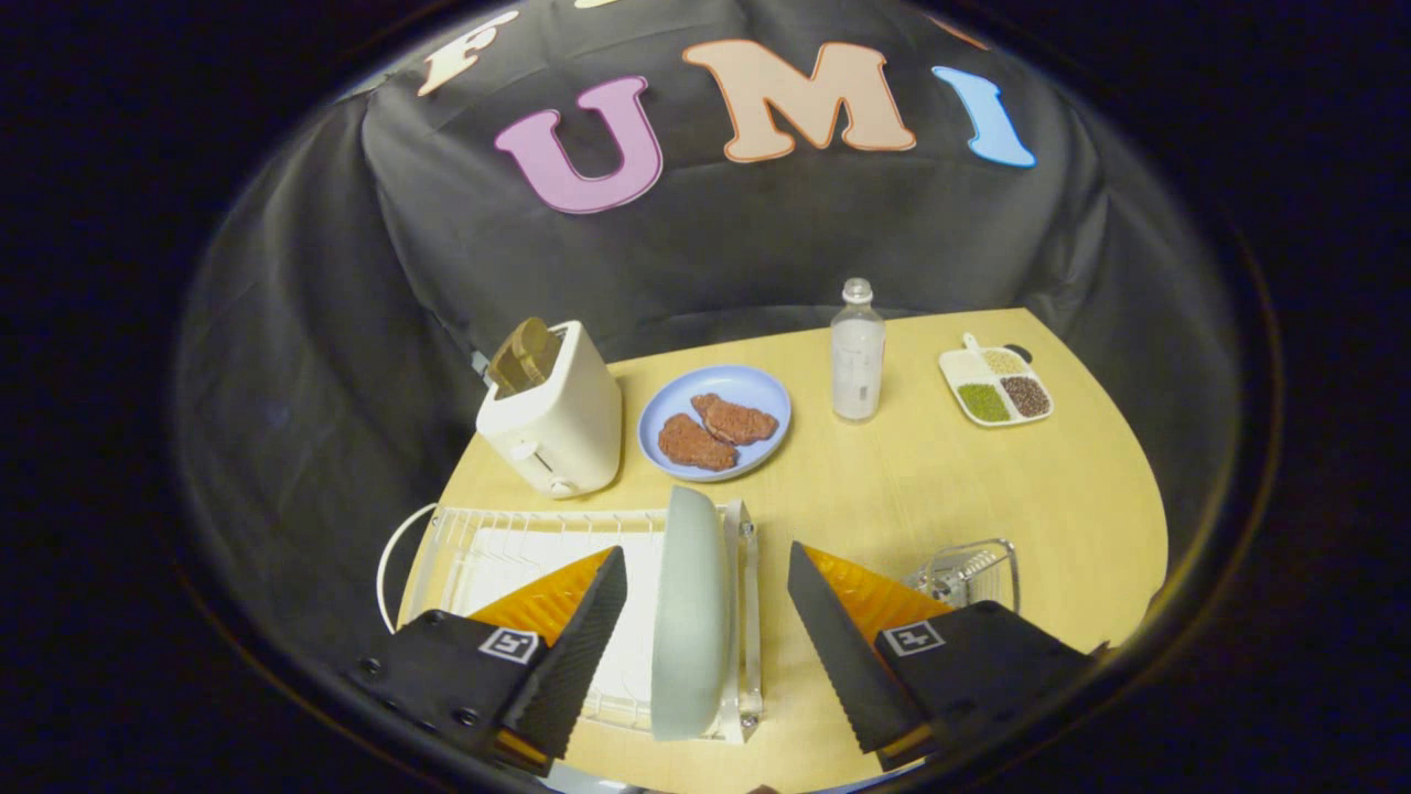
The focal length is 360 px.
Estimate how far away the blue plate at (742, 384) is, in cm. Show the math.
Real size: about 19.8 cm
Edge pixels: (640, 448), (789, 398)
Apparent size = sqrt((789 - 640)^2 + (448 - 398)^2) = 157 px
Distance from the camera = focal length * real size / apparent size = 360 * 19.8 / 157 = 45.4 cm
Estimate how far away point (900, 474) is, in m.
0.35
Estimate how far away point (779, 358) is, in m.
0.54
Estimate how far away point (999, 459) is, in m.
0.32
